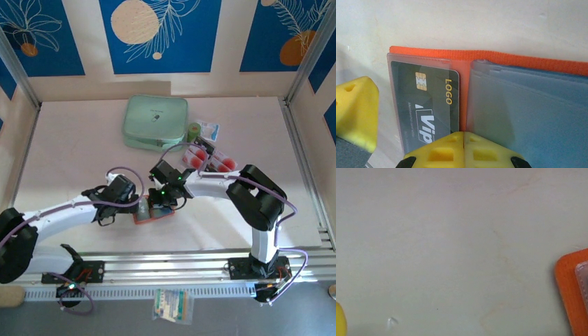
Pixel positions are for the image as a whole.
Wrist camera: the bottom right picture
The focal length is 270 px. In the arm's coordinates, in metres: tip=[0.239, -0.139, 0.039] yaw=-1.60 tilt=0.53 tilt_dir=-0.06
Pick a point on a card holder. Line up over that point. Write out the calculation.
Card holder: pixel (571, 284)
Spot straight below the gripper: (477, 298)
Gap right in the picture ≈ 0.042 m
Gap up in the picture ≈ 0.006 m
Picture right, in the arm's axes = (cos(yaw), sin(yaw)) = (cos(-1.60), sin(-1.60)) = (-0.029, -1.000)
Picture up, in the arm's axes = (-sin(yaw), cos(yaw)) = (1.000, -0.029)
Move = gap right * picture right + gap up * picture up = 0.042 * (-0.029, -1.000) + 0.006 * (1.000, -0.029) = (0.005, -0.042) m
New position = tip + move = (0.239, -0.139) + (0.005, -0.042) = (0.244, -0.181) m
Distance to move = sqrt(0.005^2 + (-0.042)^2) = 0.042 m
Lined up to begin with (within 0.02 m)? 0.042 >= 0.02, so no
